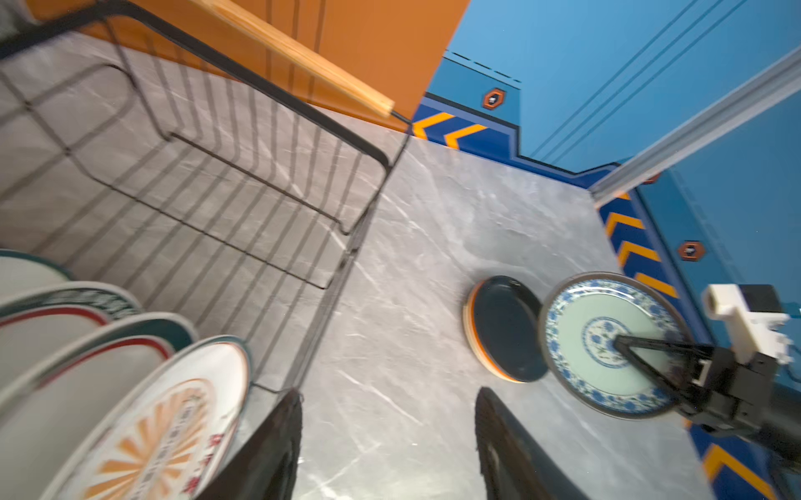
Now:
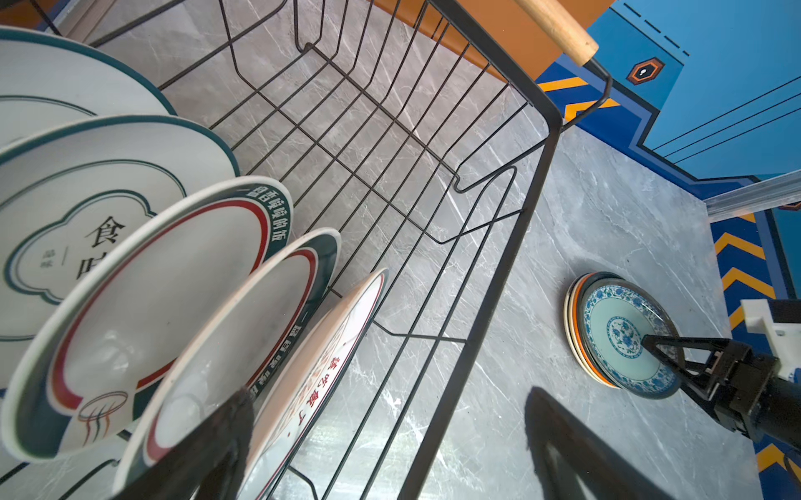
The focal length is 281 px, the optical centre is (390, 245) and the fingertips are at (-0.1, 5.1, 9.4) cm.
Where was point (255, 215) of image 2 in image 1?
[79, 316]
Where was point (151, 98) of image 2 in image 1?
out of view
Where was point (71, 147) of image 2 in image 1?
out of view
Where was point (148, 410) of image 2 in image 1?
out of view
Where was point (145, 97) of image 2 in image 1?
out of view
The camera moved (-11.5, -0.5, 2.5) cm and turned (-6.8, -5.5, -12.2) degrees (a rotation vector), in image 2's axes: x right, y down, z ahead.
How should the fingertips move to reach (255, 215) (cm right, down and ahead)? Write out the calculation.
Same point in image 1: (79, 316)
Lens distortion: small
With the camera's turn undone = (79, 316) rotated by (6.8, 5.5, 12.2) degrees = (132, 219)
Disparity in x = 132 - 255 = -123 px
Pixels from centre = 132 - 390 = -258 px
Depth = (focal length × move right - pixels from centre × move ahead) / disparity = (281 × (-11.5) - (-258) × 2.5) / (-123) = (-3231.5 - (-645)) / (-123) = -2586.5 / (-123) = 21.0 cm
Right of the camera = (x - centre x) × depth / focal length = (255 - 390) × 21.0 / 281 = -10.1 cm
Down from the camera = (y - centre y) × depth / focal length = (215 - 245) × 21.0 / 281 = -2.2 cm
From the fingertips = (right, down, depth) - fingertips = (-10.1, -2.2, 21.0) - (-0.1, 5.1, 9.4) = (-10.0, -7.3, 11.6) cm
Between the fingers? no
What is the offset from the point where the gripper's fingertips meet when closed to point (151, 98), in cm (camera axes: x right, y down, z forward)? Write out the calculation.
Same point in image 1: out of view, so can't triangulate
Depth ≈ 19.0 cm
Right of the camera ≈ -16.2 cm
Down from the camera ≈ -9.4 cm
From the fingertips = (right, down, depth) - fingertips = (-16.2, -9.4, 19.0) - (-0.1, 5.1, 9.4) = (-16.1, -14.5, 9.6) cm
Between the fingers? no
